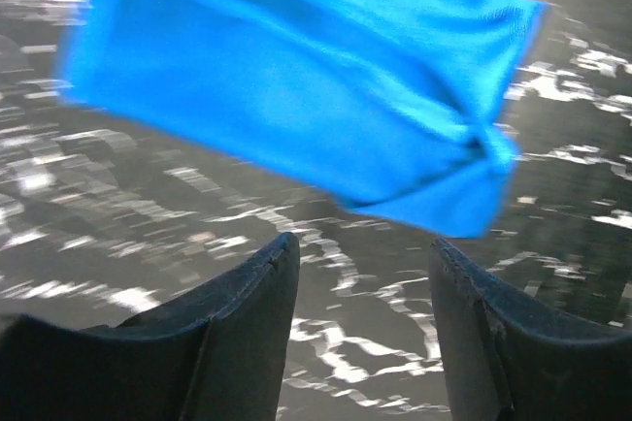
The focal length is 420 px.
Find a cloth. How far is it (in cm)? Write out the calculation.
Position in the image: (325, 64)
Endpoints: (83, 22), (502, 99)
Apparent size = sqrt((502 - 83)**2 + (99 - 22)**2) = 426 px
Physical size ~ 25.6 cm
Distance from the camera = focal length * physical size / apparent size = 420 * 25.6 / 426 = 25.2 cm
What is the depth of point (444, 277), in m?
0.115
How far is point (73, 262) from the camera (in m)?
0.284
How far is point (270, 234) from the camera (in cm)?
28.3
